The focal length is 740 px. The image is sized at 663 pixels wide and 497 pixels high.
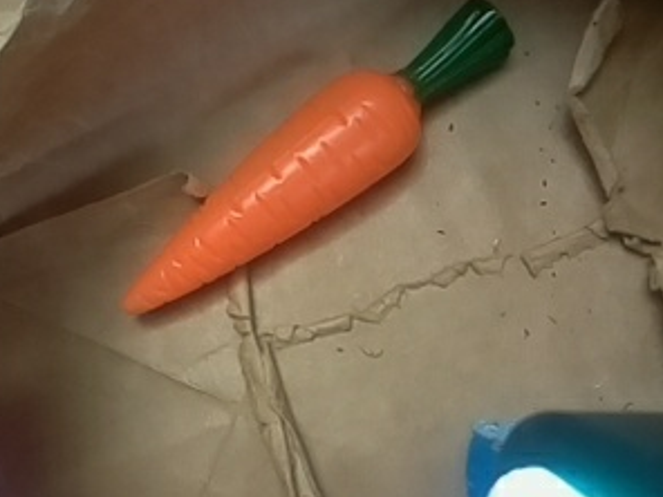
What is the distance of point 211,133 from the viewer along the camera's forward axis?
220 millimetres

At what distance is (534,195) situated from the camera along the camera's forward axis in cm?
22.0

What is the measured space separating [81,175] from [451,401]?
12.5 cm

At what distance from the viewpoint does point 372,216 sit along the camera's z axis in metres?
0.220

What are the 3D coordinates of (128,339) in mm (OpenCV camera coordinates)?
(-59, 27, 213)

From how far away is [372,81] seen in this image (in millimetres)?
203

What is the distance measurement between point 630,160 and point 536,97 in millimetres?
30

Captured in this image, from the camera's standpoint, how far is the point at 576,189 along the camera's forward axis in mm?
219

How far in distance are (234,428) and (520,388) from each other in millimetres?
78

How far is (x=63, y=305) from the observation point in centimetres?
21.4

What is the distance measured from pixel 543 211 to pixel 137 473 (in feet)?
0.445

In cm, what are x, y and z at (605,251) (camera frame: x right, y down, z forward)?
(7.4, 0.1, 21.7)

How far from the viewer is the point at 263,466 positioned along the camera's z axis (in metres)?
0.207

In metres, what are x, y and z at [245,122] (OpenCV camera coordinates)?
(-0.025, -0.038, 0.221)

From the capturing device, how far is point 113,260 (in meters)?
0.215

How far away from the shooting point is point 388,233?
0.719 feet

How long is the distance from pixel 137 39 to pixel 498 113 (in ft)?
0.342

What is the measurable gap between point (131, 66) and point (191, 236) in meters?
0.053
